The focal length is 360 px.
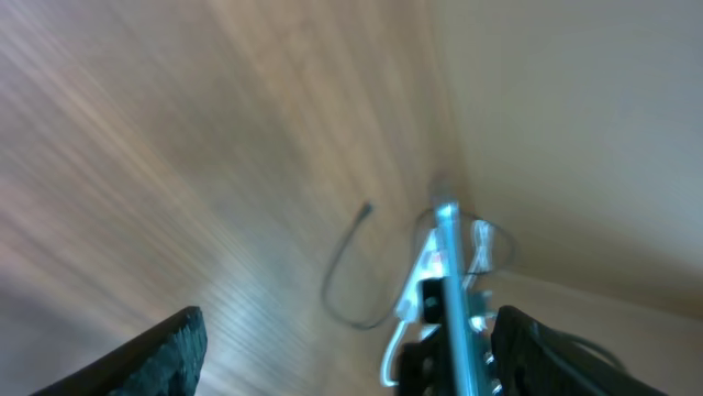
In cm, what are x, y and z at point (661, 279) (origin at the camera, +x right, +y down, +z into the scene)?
(71.7, 18.8, 81.6)

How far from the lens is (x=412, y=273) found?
716mm

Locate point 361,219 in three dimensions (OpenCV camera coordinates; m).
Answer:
(0.015, 0.031, 0.544)

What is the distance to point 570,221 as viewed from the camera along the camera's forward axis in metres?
0.829

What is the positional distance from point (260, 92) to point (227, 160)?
0.253ft

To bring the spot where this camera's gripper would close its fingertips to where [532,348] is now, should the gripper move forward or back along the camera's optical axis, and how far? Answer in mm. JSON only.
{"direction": "back", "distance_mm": 20}

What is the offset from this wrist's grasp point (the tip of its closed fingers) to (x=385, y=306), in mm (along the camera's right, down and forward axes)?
(60, 161, 551)

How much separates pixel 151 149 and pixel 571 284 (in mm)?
1079

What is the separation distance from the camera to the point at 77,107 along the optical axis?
0.244 meters

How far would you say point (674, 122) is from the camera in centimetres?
55.9

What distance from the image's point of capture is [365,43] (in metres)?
0.485

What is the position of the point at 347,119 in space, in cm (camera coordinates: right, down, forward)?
(-0.6, -10.7, 48.0)

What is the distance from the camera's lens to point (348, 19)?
17.75 inches

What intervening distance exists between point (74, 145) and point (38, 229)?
0.061 metres

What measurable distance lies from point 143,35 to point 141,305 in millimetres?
218

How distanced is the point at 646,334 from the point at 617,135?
1.826ft

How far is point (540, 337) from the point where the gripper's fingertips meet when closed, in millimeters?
46

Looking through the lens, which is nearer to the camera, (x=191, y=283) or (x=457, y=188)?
(x=191, y=283)

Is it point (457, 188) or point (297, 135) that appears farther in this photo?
point (457, 188)

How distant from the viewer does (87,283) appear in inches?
10.48

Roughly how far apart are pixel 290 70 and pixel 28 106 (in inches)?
9.06

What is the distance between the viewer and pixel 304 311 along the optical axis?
471 mm

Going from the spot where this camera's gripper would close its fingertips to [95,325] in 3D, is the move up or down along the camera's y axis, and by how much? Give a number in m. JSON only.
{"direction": "down", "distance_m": 0.065}

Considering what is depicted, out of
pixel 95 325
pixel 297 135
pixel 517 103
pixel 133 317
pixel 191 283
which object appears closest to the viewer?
pixel 95 325

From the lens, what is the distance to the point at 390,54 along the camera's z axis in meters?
0.537

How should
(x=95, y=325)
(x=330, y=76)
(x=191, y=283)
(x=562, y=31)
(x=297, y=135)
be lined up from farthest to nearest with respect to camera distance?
(x=562, y=31)
(x=330, y=76)
(x=297, y=135)
(x=191, y=283)
(x=95, y=325)
